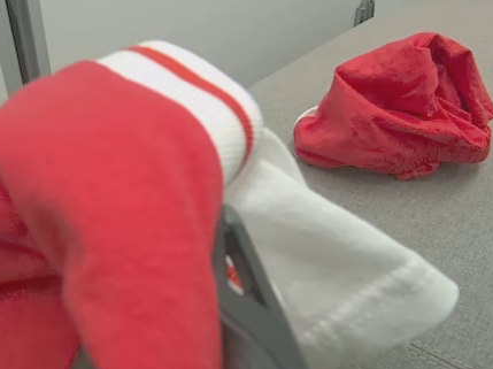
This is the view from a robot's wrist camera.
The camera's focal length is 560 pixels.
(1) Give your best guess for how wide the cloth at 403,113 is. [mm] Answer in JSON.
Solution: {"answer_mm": 112}
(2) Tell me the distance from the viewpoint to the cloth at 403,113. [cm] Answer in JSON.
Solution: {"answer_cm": 46.3}
